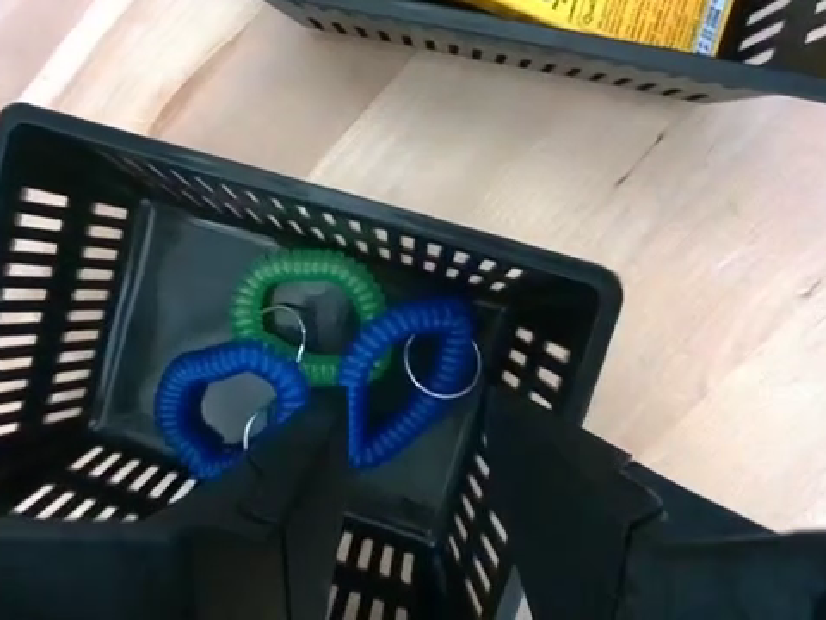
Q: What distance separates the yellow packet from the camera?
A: Approx. 149 mm
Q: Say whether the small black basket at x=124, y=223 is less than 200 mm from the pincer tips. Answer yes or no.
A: Yes
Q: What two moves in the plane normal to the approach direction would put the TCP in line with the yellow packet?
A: Right by 74 mm, up by 78 mm
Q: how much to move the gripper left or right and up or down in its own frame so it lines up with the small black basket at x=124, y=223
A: Left by 89 mm, up by 22 mm
